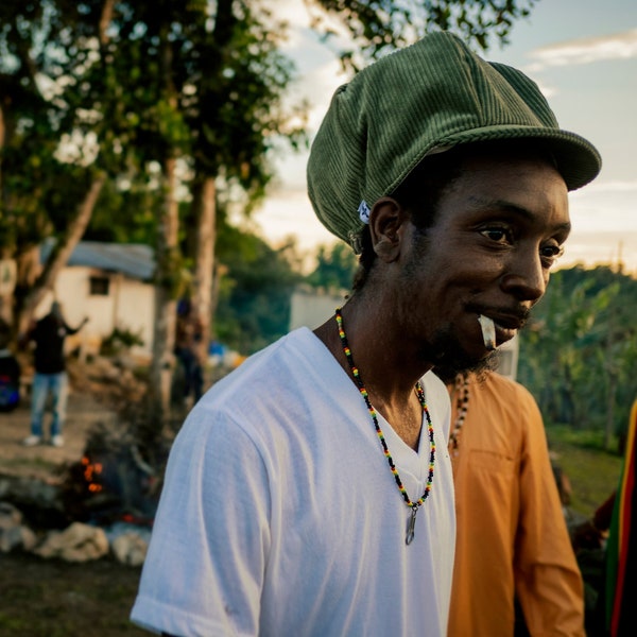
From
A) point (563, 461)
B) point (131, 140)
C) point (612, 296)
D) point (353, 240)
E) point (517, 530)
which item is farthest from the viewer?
point (612, 296)

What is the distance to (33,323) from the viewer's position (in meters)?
11.8

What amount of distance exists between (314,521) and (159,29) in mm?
9274

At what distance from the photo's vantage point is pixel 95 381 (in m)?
15.7

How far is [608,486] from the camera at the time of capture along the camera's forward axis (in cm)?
1120

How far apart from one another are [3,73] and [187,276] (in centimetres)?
412

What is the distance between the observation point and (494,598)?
6.71 ft

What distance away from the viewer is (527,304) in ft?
4.14

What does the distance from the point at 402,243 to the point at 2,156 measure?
9614 millimetres

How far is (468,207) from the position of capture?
1.22 meters

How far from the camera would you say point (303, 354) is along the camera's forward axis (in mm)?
1289

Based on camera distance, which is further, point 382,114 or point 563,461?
point 563,461

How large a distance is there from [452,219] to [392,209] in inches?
4.9

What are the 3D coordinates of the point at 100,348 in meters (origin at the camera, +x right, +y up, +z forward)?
(-7.01, -0.97, 21.91)

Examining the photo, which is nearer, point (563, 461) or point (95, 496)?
point (95, 496)

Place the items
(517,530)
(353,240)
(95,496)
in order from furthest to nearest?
(95,496), (517,530), (353,240)

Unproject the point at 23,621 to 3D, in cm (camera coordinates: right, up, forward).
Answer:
(-200, -205, 462)

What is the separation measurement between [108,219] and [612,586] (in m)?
33.9

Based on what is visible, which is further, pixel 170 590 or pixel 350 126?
pixel 350 126

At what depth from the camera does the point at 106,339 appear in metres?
22.3

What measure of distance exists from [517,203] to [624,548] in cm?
185

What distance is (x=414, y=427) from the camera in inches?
59.1

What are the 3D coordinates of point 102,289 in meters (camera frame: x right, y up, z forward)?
(-8.59, 1.16, 27.09)
